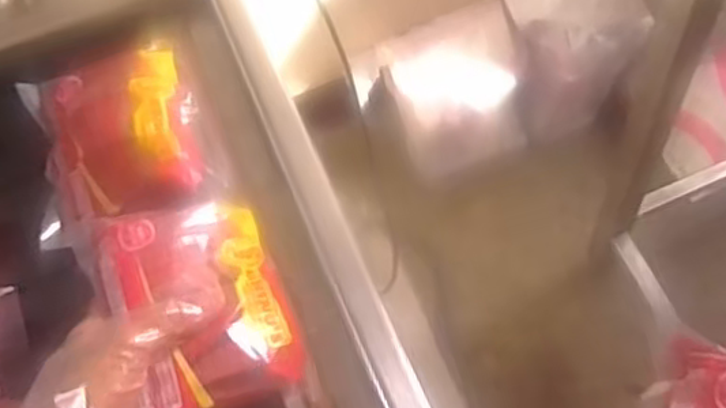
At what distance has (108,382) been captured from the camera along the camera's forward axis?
0.463 meters

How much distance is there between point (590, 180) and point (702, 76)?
264mm

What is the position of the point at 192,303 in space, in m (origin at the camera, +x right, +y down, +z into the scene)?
(-0.096, 0.057, 0.497)

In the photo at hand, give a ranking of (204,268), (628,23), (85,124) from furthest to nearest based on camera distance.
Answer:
(628,23), (85,124), (204,268)

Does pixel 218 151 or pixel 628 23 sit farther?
pixel 628 23

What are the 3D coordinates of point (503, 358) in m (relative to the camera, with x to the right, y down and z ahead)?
(0.246, 0.266, 1.458)

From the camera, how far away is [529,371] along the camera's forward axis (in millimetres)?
1455

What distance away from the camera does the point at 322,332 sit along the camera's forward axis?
1.826 feet

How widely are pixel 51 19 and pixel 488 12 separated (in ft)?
2.687

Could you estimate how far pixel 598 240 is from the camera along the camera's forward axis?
4.734 feet

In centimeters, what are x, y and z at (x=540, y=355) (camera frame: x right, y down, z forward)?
(31.0, 26.3, 145.8)

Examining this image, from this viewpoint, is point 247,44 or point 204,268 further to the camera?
point 247,44

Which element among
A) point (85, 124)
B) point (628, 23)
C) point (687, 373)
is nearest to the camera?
point (687, 373)

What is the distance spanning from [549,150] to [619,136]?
12.0cm

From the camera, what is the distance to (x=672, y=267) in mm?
1457

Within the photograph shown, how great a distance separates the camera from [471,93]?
1408 mm

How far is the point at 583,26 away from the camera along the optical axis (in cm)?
127.6

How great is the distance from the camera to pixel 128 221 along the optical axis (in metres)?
0.539

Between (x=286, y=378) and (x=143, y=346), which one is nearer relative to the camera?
(x=143, y=346)

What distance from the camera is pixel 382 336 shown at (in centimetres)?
52.7

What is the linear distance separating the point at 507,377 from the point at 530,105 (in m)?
0.468

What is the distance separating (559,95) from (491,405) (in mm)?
538

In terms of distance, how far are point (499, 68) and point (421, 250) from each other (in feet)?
1.115
